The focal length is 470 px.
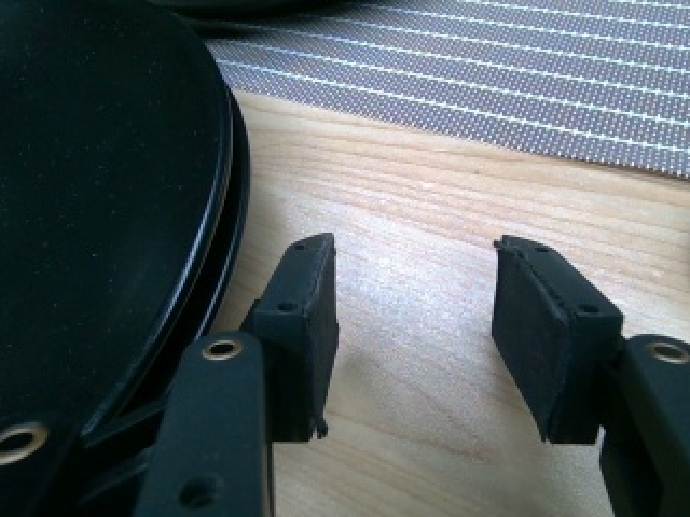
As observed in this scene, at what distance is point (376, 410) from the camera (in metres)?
0.11

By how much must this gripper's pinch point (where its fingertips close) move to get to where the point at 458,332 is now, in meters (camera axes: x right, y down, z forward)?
(0.011, 0.010, 0.003)

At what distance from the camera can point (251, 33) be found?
0.20 metres

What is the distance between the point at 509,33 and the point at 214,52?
11.9 centimetres

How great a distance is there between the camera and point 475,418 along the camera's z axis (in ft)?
0.34

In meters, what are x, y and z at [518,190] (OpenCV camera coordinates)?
(0.051, -0.020, 0.134)

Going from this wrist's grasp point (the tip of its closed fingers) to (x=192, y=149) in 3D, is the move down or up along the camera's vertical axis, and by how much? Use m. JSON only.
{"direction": "up", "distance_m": 0.036}

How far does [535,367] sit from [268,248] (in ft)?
0.28

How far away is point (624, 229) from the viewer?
0.394 ft

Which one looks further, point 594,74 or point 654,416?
point 594,74

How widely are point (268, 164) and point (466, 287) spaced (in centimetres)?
7.8

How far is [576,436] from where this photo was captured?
0.243ft

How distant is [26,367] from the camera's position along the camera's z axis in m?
0.11

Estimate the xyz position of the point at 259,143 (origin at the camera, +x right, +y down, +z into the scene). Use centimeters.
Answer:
(-2.9, -4.0, 16.4)

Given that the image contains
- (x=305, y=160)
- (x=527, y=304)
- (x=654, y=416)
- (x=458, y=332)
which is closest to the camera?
(x=654, y=416)

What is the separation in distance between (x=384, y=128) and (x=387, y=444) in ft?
0.33

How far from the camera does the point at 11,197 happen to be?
0.15 metres

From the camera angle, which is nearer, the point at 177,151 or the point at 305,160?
the point at 177,151

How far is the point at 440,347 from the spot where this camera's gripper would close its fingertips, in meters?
0.01

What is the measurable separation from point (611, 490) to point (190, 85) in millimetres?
131

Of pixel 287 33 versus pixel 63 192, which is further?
pixel 287 33

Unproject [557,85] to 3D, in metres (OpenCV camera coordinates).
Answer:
(0.072, -0.059, 0.153)

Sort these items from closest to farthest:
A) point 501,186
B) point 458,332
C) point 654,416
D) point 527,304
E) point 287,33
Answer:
point 654,416 → point 527,304 → point 458,332 → point 501,186 → point 287,33

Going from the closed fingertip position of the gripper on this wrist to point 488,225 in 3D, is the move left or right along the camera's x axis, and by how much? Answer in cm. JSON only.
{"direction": "right", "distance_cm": 2.3}

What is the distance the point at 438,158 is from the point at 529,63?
5.5cm

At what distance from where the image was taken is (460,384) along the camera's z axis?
108 millimetres

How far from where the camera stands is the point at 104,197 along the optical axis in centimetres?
13.5
